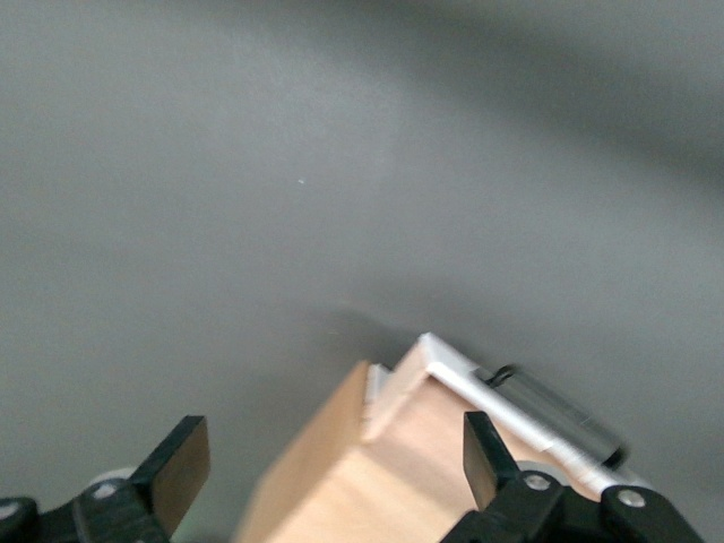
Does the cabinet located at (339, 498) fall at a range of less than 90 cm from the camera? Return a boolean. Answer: true
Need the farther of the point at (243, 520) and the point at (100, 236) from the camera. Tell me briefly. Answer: The point at (243, 520), by depth.
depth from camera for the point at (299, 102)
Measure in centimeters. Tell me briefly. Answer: Roughly 53.9 cm.
